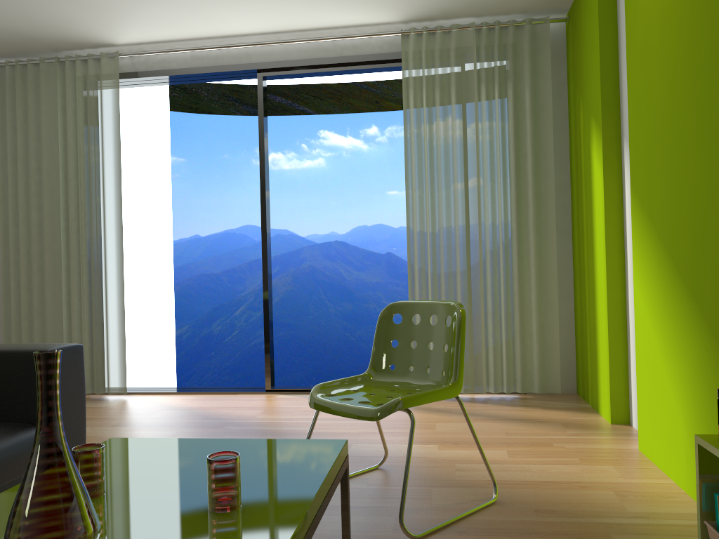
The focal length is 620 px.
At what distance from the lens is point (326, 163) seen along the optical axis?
10.9 metres

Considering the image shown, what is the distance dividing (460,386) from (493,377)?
205 centimetres

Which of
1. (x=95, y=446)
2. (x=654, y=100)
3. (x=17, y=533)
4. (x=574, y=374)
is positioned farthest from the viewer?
(x=574, y=374)

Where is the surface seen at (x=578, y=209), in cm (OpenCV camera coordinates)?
(145, -40, 414)

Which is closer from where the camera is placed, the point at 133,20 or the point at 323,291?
the point at 133,20

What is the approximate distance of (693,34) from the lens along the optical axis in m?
2.20

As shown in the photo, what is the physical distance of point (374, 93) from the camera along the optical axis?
425 inches

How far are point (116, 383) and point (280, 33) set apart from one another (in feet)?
9.38

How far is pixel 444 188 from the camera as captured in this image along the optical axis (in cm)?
434

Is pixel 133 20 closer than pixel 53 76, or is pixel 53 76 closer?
pixel 133 20

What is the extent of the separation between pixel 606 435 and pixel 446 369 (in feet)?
4.41

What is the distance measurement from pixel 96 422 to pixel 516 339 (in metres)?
2.79

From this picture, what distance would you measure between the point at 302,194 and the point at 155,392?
653 centimetres

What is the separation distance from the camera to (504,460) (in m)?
2.87

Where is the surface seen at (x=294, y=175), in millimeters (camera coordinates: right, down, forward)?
(-1132, -1647, 10857)

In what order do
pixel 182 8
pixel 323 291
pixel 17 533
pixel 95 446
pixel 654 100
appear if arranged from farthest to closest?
pixel 323 291 > pixel 182 8 > pixel 654 100 > pixel 95 446 > pixel 17 533

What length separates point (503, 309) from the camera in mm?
4297

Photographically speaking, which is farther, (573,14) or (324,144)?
(324,144)

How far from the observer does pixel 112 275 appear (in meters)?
4.67

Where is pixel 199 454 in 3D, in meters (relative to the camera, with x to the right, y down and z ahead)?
(-0.48, 0.56, 1.87)

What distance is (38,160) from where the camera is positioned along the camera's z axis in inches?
188

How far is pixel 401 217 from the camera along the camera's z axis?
10.7 meters

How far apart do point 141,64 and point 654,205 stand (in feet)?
12.7
